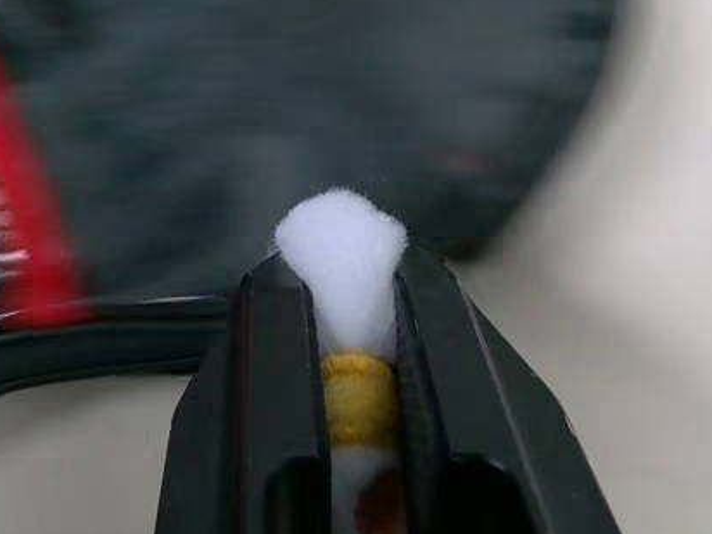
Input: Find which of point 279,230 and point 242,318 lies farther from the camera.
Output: point 279,230
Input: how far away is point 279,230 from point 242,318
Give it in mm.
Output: 23 mm
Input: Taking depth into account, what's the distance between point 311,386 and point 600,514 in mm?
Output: 27 mm
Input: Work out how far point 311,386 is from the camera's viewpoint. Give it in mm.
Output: 66 mm
